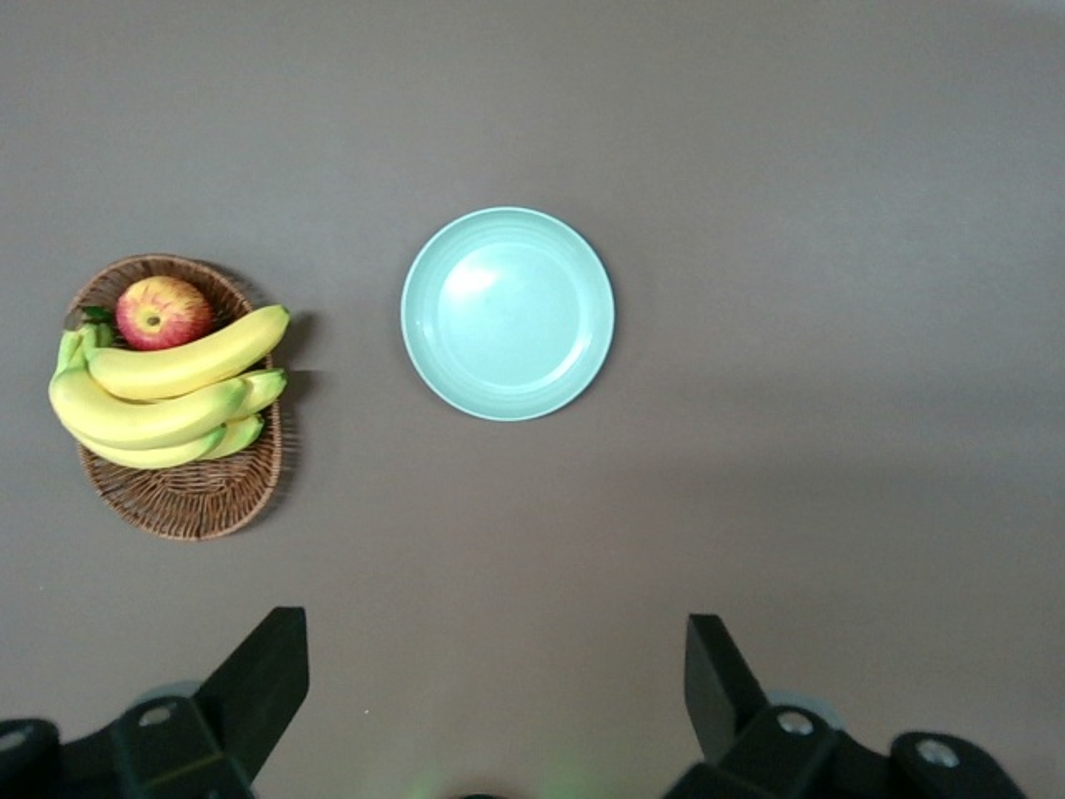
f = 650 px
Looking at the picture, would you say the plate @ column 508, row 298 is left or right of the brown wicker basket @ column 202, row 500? Right.
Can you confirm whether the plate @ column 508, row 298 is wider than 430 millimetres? No.
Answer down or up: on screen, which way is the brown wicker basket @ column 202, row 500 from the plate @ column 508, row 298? Down.
